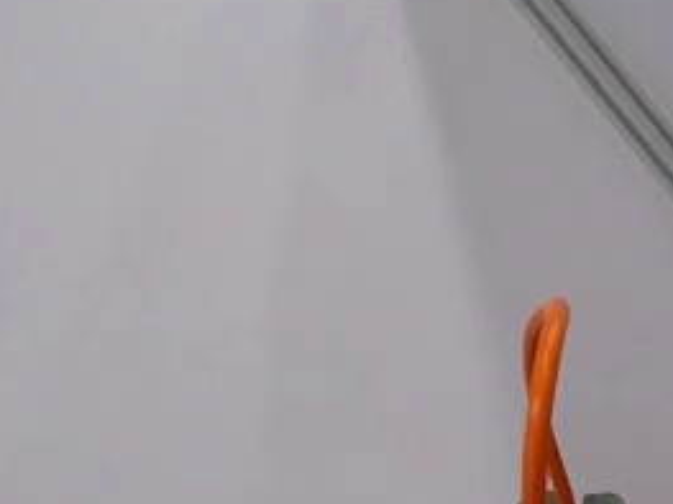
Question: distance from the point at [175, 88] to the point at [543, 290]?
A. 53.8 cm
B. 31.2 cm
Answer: B

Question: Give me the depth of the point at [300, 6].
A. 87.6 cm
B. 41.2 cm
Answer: A

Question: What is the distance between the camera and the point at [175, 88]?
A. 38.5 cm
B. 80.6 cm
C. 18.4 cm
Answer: B

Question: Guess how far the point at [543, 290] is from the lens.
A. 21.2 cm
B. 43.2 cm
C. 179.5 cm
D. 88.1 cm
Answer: D

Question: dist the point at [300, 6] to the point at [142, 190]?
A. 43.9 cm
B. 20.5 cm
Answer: B

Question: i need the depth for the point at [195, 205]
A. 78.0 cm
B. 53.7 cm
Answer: A

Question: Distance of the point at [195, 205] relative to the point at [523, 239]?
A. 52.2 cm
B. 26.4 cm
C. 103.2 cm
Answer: B

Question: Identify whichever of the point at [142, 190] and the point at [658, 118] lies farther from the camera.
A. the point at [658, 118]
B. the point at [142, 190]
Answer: A

